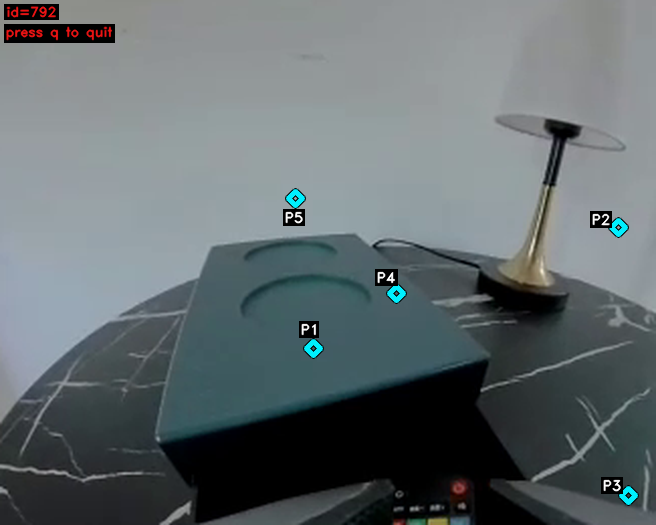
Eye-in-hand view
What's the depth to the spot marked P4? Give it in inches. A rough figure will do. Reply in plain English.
The camera is separated from the spot marked P4 by 8 inches.

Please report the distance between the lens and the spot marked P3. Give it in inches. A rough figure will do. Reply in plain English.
The spot marked P3 is at a depth of 3 inches.

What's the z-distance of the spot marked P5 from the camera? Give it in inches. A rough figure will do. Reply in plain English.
By my estimate, the spot marked P5 is 20 inches from the camera.

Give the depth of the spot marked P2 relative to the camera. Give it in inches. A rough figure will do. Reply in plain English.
The spot marked P2 has a depth from the camera of 21 inches.

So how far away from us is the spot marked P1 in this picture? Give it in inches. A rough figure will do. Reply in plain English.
The picture puts the spot marked P1 at a depth of 6 inches.

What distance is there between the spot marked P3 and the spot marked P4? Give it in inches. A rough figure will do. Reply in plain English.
The distance from the spot marked P3 to the spot marked P4 is 8 inches.

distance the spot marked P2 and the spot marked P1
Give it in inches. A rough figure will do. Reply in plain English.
The Euclidean distance from the spot marked P2 to the spot marked P1 measures 32 inches.

